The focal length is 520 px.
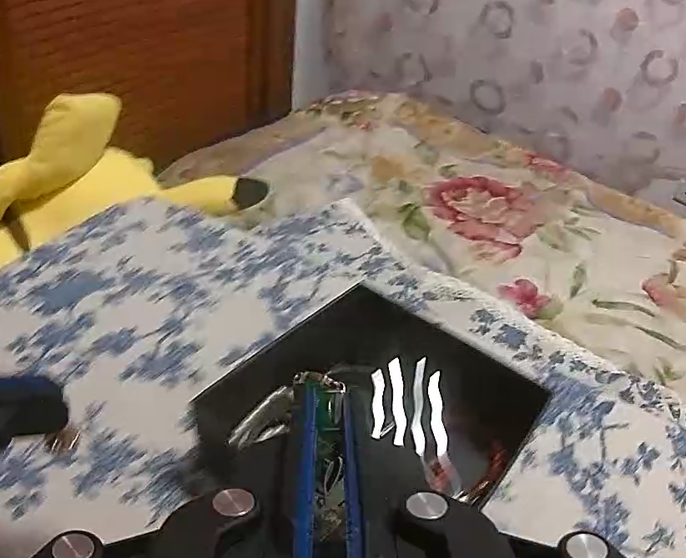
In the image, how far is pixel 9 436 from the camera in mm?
130

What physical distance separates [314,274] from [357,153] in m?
0.824

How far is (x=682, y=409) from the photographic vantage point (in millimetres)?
601

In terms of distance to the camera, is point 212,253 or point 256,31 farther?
point 256,31

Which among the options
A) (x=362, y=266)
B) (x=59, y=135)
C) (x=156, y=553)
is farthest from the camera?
(x=362, y=266)

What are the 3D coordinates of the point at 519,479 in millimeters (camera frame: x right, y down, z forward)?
(100, 113, 262)

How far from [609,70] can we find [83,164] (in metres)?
1.789

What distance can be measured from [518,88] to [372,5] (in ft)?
2.306

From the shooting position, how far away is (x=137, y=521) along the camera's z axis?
22.3 cm

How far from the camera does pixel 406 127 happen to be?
1298 mm

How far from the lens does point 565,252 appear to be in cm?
96.6

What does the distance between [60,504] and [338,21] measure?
2237mm

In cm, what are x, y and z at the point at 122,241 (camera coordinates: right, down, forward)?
(-18.7, -3.2, 40.9)

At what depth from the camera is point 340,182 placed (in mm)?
1054

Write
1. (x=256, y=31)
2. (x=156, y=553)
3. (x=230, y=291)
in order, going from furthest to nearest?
(x=256, y=31), (x=230, y=291), (x=156, y=553)

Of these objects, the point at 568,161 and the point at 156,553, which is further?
the point at 568,161

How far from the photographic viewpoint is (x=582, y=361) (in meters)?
0.706

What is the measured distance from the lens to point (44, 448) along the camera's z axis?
0.247 m

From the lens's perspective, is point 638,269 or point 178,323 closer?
point 178,323

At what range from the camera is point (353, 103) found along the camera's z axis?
1335 mm

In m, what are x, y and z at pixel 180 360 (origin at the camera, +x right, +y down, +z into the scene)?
(-0.103, 0.052, 0.314)

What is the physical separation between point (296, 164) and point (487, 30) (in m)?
1.218

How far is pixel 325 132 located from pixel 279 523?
3.950 feet
